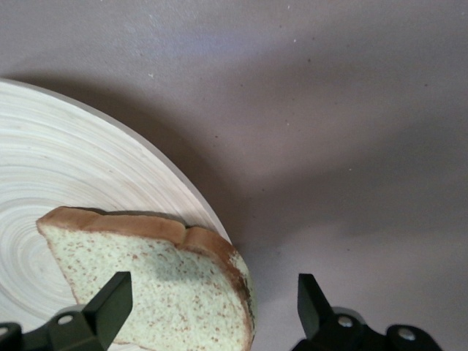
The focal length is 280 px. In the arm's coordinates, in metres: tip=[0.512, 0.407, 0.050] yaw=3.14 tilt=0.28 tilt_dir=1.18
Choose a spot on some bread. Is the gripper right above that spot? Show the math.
Bread: pixel (194, 299)
Where the gripper would land: (217, 279)
Error right in the image ≈ -0.013 m
Error up in the image ≈ -0.008 m
Image right, in the arm's axes = (cos(yaw), sin(yaw)) = (cos(3.14), sin(3.14)) = (-1.000, 0.002)
Image up, in the arm's axes = (-sin(yaw), cos(yaw)) = (-0.002, -1.000)
Move = error right × image right + error up × image up = -0.013 × (-1.000, 0.002) + (-0.008) × (-0.002, -1.000) = (0.013, 0.008) m
Goal = tip + move = (0.512, 0.407) + (0.013, 0.008) = (0.525, 0.415) m
Distance to move = √(0.013² + 0.008²) = 0.015 m
Lined up (within 0.02 m)? 0.015 < 0.02, so yes
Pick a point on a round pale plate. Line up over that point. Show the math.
Round pale plate: pixel (67, 155)
Where the gripper would land: (217, 279)
Error right in the image ≈ -0.089 m
Error up in the image ≈ 0.068 m
Image right, in the arm's axes = (cos(yaw), sin(yaw)) = (cos(3.14), sin(3.14)) = (-1.000, 0.002)
Image up, in the arm's axes = (-sin(yaw), cos(yaw)) = (-0.002, -1.000)
Move = error right × image right + error up × image up = -0.089 × (-1.000, 0.002) + 0.068 × (-0.002, -1.000) = (0.089, -0.068) m
Goal = tip + move = (0.512, 0.407) + (0.089, -0.068) = (0.601, 0.339) m
Distance to move = √(0.089² + (-0.068)²) = 0.112 m
Lined up already (within 0.02 m)? 0.112 ≥ 0.02, so no
